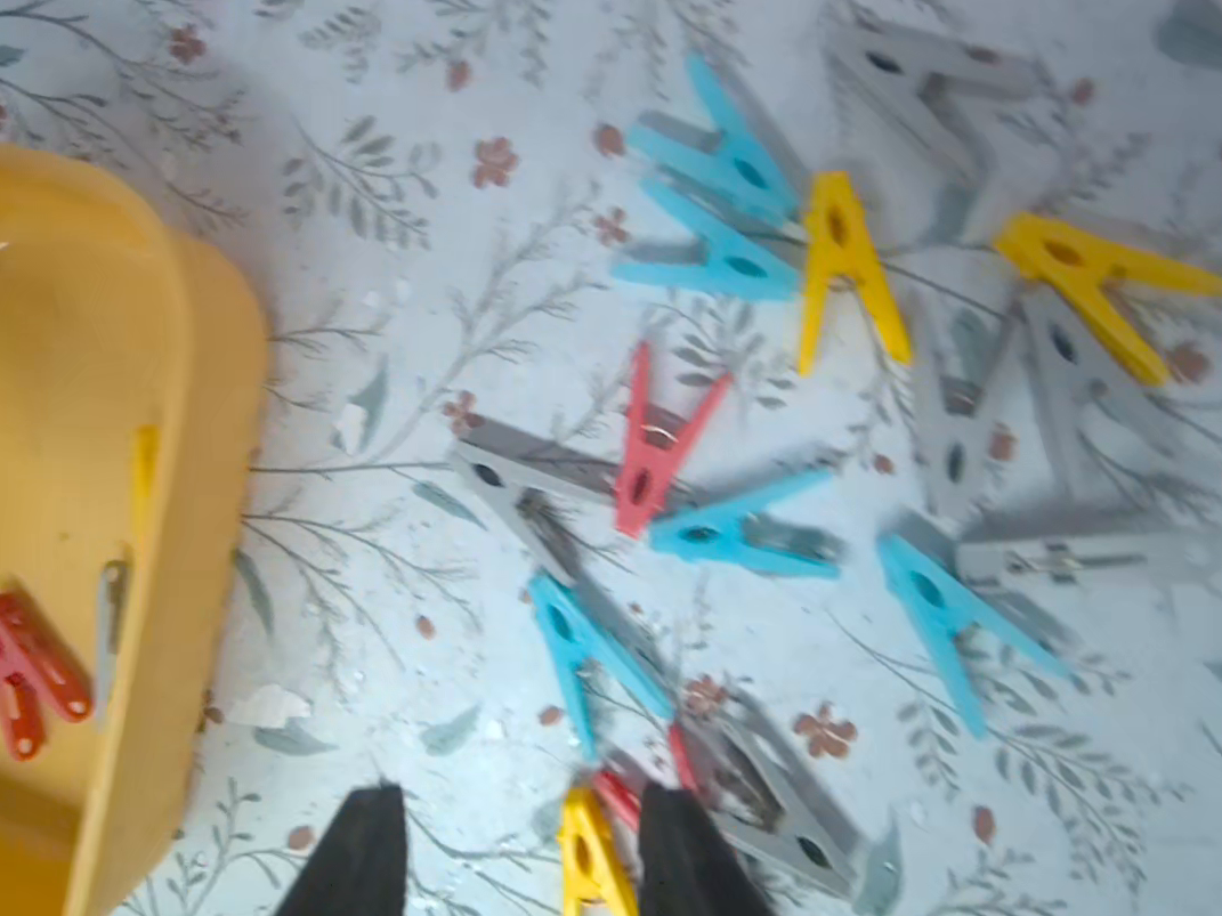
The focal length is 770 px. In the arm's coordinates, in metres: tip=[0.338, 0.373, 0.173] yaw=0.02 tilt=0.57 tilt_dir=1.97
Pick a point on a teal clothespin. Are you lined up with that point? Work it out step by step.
Teal clothespin: pixel (941, 602)
Spot straight below the gripper: (635, 606)
Offset right in the image ≈ 0.087 m
Offset up in the image ≈ 0.006 m
Image right, in the arm's axes = (cos(yaw), sin(yaw)) = (cos(0.02), sin(0.02)) = (1.000, 0.020)
Image up, in the arm's axes = (-sin(yaw), cos(yaw)) = (-0.020, 1.000)
Move = offset right × image right + offset up × image up = 0.087 × (1.000, 0.020) + 0.006 × (-0.020, 1.000) = (0.087, 0.008) m
New position = tip + move = (0.338, 0.373) + (0.087, 0.008) = (0.425, 0.381) m
Length of the move = √(0.087² + 0.008²) = 0.087 m
Lined up (within 0.02 m)? 0.087 ≥ 0.02, so no
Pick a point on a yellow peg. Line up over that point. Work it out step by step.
Yellow peg: pixel (583, 835)
Spot straight below the gripper: (635, 606)
Offset right in the image ≈ -0.015 m
Offset up in the image ≈ -0.065 m
Image right, in the arm's axes = (cos(yaw), sin(yaw)) = (cos(0.02), sin(0.02)) = (1.000, 0.020)
Image up, in the arm's axes = (-sin(yaw), cos(yaw)) = (-0.020, 1.000)
Move = offset right × image right + offset up × image up = -0.015 × (1.000, 0.020) + (-0.065) × (-0.020, 1.000) = (-0.014, -0.065) m
New position = tip + move = (0.338, 0.373) + (-0.014, -0.065) = (0.324, 0.308) m
Length of the move = √((-0.014)² + (-0.065)²) = 0.066 m
Lined up before moving (within 0.02 m)? 0.066 ≥ 0.02, so no
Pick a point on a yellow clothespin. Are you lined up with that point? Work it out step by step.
Yellow clothespin: pixel (1063, 256)
Spot straight below the gripper: (635, 606)
Offset right in the image ≈ 0.120 m
Offset up in the image ≈ 0.098 m
Image right, in the arm's axes = (cos(yaw), sin(yaw)) = (cos(0.02), sin(0.02)) = (1.000, 0.020)
Image up, in the arm's axes = (-sin(yaw), cos(yaw)) = (-0.020, 1.000)
Move = offset right × image right + offset up × image up = 0.120 × (1.000, 0.020) + 0.098 × (-0.020, 1.000) = (0.118, 0.100) m
New position = tip + move = (0.338, 0.373) + (0.118, 0.100) = (0.456, 0.473) m
Length of the move = √(0.118² + 0.100²) = 0.155 m
Lined up (within 0.02 m)? 0.155 ≥ 0.02, so no
